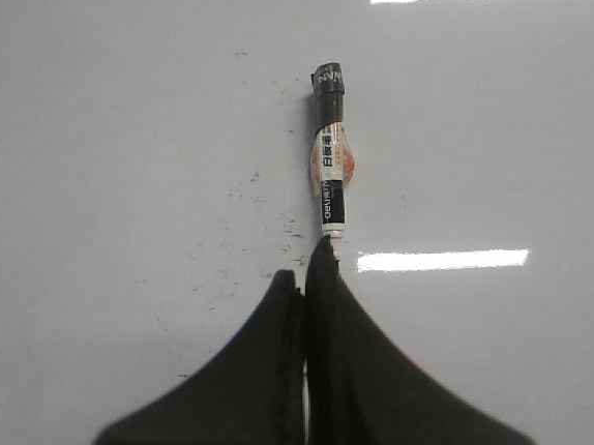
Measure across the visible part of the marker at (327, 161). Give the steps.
True size ≈ 2.8 cm
Opposite edges: (310, 161), (353, 161)
Size in pixels = 353 - 310 = 43 px
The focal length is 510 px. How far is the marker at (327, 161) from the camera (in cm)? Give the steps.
Distance = focal length · true size / size in pixels = 510 · 2.8 / 43 = 33.2 cm
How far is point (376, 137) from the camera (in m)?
0.350
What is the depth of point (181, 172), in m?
0.348
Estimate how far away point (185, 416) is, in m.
0.062
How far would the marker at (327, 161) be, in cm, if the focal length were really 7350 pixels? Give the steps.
Distance = focal length · true size / size in pixels = 7350 · 2.8 / 43 = 478.6 cm
